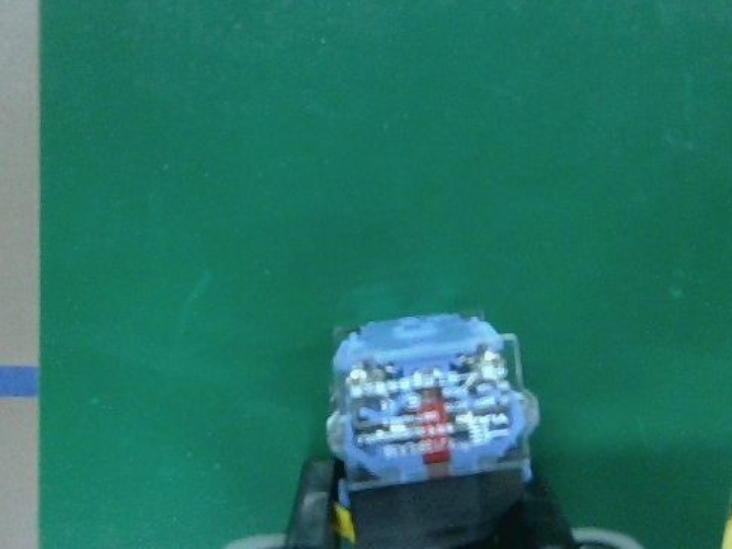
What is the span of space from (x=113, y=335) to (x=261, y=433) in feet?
0.12

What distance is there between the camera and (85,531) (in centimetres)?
15.1

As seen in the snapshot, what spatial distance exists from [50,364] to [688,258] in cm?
13.3

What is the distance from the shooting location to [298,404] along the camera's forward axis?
14.8cm

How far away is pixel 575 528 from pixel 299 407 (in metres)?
0.07

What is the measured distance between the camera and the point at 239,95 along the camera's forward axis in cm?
13.5

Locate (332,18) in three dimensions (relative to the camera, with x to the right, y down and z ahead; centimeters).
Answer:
(-0.6, -4.9, 13.3)

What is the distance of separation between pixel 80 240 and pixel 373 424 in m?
0.07

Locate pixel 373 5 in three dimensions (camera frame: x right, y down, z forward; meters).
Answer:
(0.001, -0.052, 0.133)

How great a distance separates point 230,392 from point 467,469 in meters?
0.05

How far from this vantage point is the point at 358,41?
5.29 inches

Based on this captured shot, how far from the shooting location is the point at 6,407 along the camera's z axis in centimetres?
21.9

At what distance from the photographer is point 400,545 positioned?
0.14m

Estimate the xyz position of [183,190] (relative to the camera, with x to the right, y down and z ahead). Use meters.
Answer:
(-0.036, -0.017, 0.138)

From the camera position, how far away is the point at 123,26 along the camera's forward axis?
0.13 m

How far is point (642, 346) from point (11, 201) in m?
0.18

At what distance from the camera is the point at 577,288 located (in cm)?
14.6

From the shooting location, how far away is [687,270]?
145 mm
